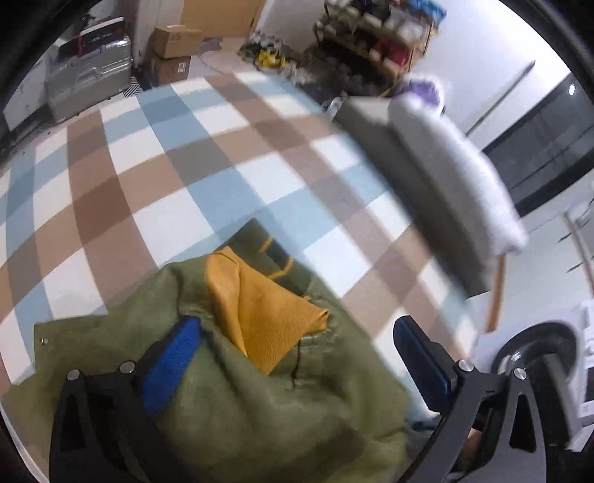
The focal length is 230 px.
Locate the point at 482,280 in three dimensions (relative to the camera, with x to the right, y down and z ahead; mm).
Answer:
(312, 48, 300)

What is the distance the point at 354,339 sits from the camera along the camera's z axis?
7.32 inches

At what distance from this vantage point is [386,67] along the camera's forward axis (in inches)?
33.91

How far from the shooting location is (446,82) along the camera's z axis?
827 millimetres

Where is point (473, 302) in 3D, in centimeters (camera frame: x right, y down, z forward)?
(32.2, 9.2, 33.1)

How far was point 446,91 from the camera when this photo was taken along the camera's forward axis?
0.860m

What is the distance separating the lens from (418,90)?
2.758 ft

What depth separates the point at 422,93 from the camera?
2.744ft

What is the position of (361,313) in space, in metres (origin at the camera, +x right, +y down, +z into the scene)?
(0.066, 0.065, 0.236)

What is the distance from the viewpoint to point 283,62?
45.47 inches

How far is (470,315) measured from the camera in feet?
1.032

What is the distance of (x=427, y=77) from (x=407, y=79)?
5.74 inches

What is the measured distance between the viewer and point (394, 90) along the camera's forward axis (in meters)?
0.966
